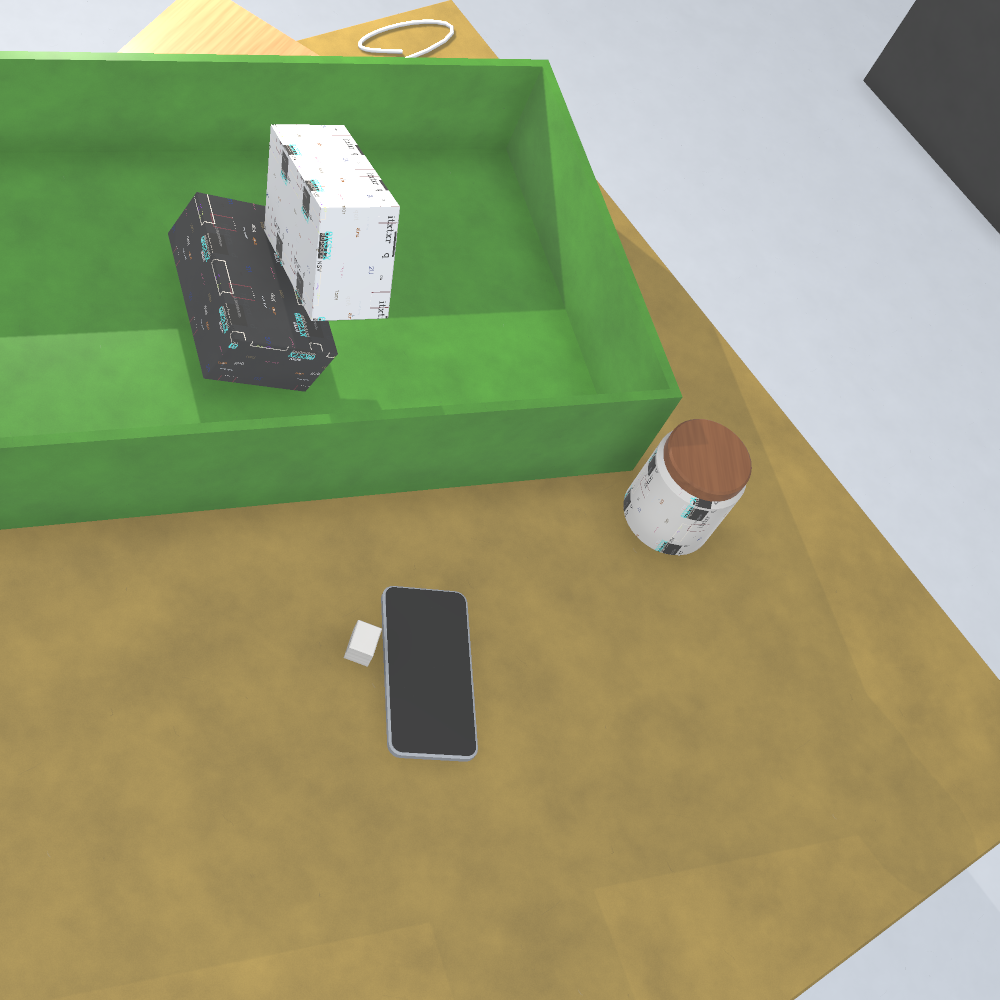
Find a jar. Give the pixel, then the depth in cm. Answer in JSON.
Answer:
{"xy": [687, 487], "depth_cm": 145.6}

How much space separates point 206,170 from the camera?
5.272ft

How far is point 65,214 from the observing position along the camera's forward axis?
152.9cm

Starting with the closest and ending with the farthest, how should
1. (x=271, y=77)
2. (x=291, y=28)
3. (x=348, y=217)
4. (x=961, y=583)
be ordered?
1. (x=348, y=217)
2. (x=271, y=77)
3. (x=961, y=583)
4. (x=291, y=28)

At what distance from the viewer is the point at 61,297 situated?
1.48 metres

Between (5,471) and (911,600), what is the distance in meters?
0.83

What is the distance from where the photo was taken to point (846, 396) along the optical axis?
2.81 m

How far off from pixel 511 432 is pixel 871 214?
71.44 inches

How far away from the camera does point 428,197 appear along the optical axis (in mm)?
1676

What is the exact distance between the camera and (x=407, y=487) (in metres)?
1.48

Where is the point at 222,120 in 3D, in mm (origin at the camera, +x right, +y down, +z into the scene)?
(-259, -355, 1590)

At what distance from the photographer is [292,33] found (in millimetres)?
2866

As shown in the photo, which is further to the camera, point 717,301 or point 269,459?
point 717,301

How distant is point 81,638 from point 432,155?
0.65 metres

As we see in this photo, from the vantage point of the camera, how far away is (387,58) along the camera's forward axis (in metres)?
1.59

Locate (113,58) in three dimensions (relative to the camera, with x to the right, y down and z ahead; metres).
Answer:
(-0.338, -0.386, 1.486)

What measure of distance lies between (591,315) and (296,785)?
548 millimetres

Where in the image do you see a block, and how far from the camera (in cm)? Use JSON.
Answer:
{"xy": [362, 643], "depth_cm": 137.1}

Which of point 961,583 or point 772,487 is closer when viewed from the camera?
point 772,487
